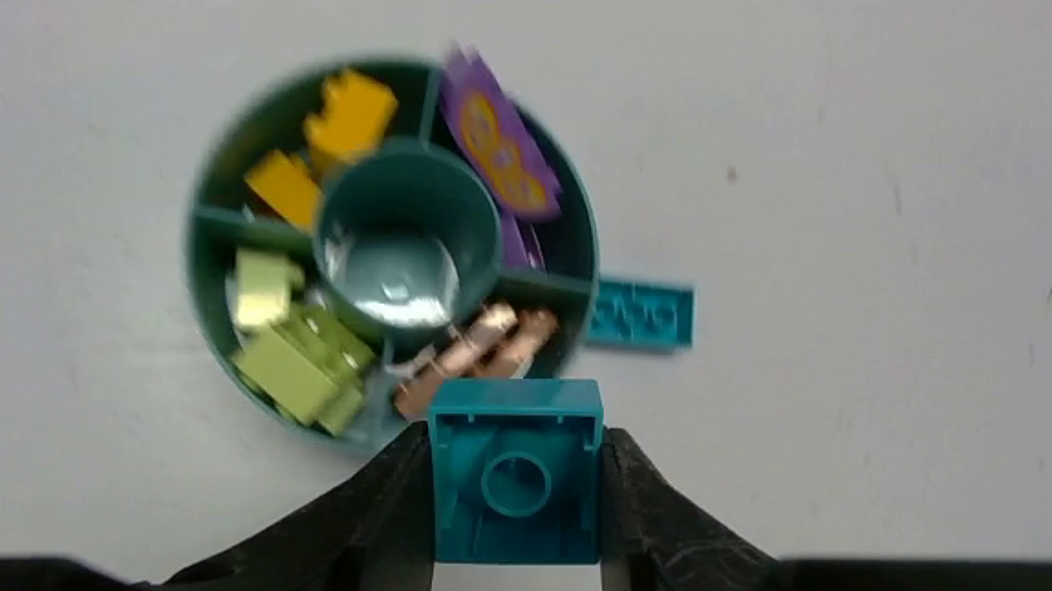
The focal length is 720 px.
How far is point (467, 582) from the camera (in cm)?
35.1
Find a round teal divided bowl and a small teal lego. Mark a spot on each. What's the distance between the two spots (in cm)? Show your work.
Round teal divided bowl: pixel (403, 249), depth: about 32.4 cm
Small teal lego: pixel (635, 313), depth: about 36.8 cm
Difference in the image plane: about 11.3 cm
Depth difference = 36.8 - 32.4 = 4.4 cm
Total distance = sqrt(difference in the image plane^2 + depth difference^2) = sqrt(11.3^2 + 4.4^2) = 12.1 cm
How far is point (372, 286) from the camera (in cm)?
32.2
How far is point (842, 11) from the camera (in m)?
0.437
